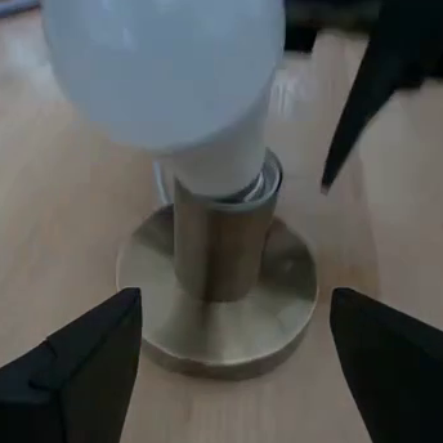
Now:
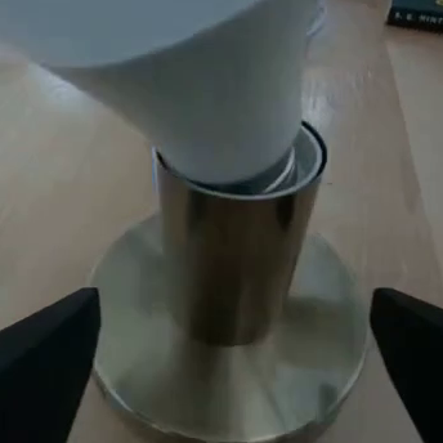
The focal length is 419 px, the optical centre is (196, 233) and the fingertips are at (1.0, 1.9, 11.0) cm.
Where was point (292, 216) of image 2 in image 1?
[263, 216]
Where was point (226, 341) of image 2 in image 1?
[218, 299]
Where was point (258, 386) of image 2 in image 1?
[240, 326]
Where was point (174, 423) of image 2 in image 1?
[186, 352]
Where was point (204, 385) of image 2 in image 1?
[204, 328]
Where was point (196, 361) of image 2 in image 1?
[200, 313]
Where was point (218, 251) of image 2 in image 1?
[213, 240]
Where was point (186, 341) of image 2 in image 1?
[193, 302]
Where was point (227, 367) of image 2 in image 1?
[219, 318]
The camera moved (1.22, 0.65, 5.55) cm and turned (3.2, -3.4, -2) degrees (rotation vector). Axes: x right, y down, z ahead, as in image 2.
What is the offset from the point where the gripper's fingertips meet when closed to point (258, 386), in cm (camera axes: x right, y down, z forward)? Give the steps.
In image 1: (240, 326)
Lens distortion: small
Corrected for the turn = (240, 326) rotated by (-3.2, 3.4, 2) degrees = (262, 354)
Parallax in y = 354 - 386 = -32 px
Pixels from centre = 354 - 233 = 121 px
Depth = (focal length * move down - pixels from centre * move ahead) / parallax = (419 * 0.65 - 121 * 5.55) / (-32) = (272.35 - 671.55) / (-32) = -399.2 / (-32) = 12.5 cm
Right of the camera = (x - centre x) * depth / focal length = (258 - 196) * 12.5 / 419 = 1.8 cm
Down from the camera = (y - centre y) * depth / focal length = (386 - 233) * 12.5 / 419 = 4.6 cm
From the fingertips = (right, down, depth) - fingertips = (1.8, 4.6, 12.5) - (1.0, 1.9, 11.0) = (0.8, 2.7, 1.5) cm
Between the fingers? no
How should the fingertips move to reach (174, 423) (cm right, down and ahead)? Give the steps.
In image 1: (186, 352)
Lens distortion: small
Corrected for the turn = (186, 352) rotated by (-3.2, 3.4, 2) degrees = (206, 378)
Parallax in y = 378 - 423 = -45 px
Pixels from centre = 378 - 233 = 145 px
Depth = (focal length * move down - pixels from centre * move ahead) / parallax = (419 * 0.65 - 145 * 5.55) / (-45) = (272.35 - 804.75) / (-45) = -532.4 / (-45) = 11.8 cm
Right of the camera = (x - centre x) * depth / focal length = (174 - 196) * 11.8 / 419 = -0.6 cm
Down from the camera = (y - centre y) * depth / focal length = (423 - 233) * 11.8 / 419 = 5.4 cm
From the fingertips = (right, down, depth) - fingertips = (-0.6, 5.4, 11.8) - (1.0, 1.9, 11.0) = (-1.6, 3.5, 0.8) cm
Between the fingers? no
